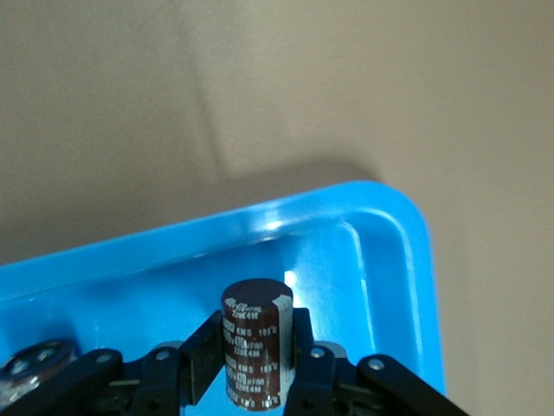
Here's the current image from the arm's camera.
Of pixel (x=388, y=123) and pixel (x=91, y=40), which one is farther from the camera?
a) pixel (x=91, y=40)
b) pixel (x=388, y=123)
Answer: b) pixel (x=388, y=123)
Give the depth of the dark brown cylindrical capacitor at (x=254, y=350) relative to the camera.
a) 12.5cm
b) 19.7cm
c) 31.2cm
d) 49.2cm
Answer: a) 12.5cm
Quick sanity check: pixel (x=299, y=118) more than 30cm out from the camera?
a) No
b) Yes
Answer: a) No
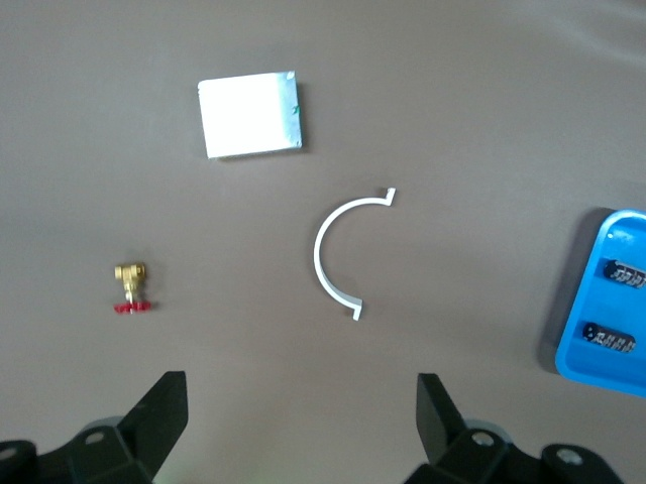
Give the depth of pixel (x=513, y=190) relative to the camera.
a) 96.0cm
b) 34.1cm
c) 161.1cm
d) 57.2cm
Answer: d) 57.2cm
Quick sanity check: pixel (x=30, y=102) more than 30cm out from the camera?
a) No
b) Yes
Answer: b) Yes
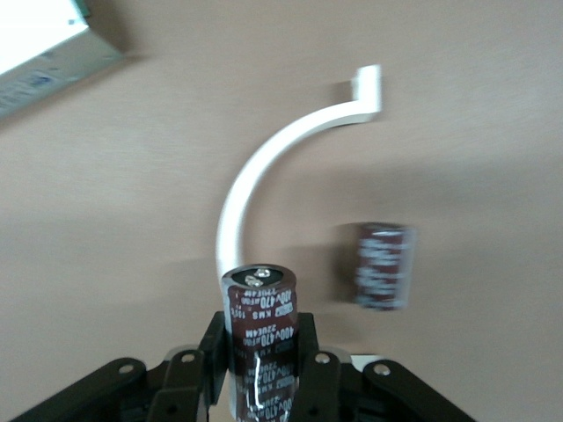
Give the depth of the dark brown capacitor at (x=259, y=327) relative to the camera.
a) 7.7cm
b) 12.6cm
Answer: b) 12.6cm
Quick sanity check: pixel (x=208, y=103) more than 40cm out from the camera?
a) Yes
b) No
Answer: b) No
